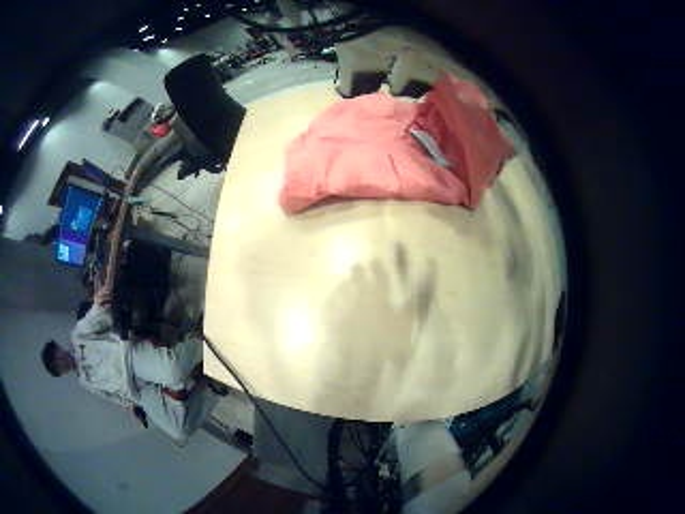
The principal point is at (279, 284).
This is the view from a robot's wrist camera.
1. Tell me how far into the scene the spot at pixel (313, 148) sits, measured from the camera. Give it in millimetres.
Its depth is about 187 millimetres.
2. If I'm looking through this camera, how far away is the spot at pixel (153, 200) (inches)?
79.0 inches from the camera.
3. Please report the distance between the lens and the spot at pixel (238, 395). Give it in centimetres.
It's 113.9 centimetres away.
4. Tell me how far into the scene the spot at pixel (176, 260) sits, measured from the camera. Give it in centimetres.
About 154.0 centimetres from the camera.
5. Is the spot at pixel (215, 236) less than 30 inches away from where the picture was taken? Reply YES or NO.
YES
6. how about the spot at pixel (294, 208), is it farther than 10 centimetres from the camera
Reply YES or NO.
YES
